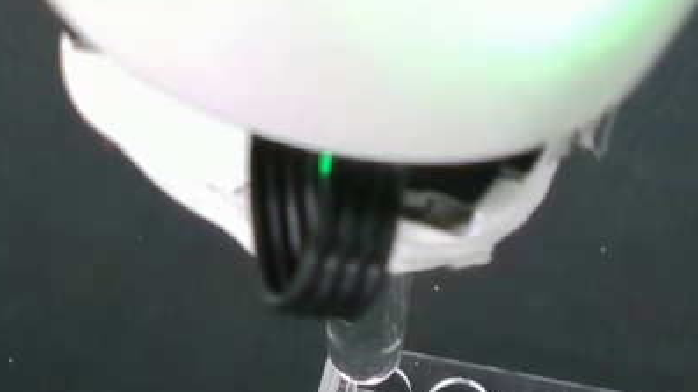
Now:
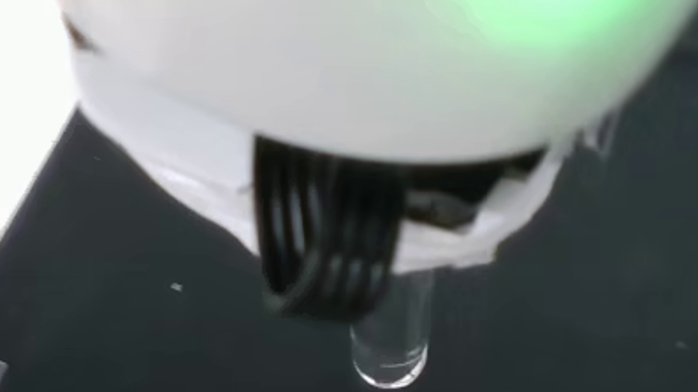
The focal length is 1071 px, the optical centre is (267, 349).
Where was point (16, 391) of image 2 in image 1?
out of view
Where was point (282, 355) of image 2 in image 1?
out of view
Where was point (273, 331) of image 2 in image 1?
out of view
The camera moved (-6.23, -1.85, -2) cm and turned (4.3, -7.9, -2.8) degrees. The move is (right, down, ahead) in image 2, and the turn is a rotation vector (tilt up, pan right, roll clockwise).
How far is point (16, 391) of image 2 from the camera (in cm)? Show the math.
Same point in image 1: out of view, so can't triangulate
Depth ≈ 49.6 cm
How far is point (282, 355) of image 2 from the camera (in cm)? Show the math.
Same point in image 1: out of view, so can't triangulate
Depth ≈ 47.6 cm
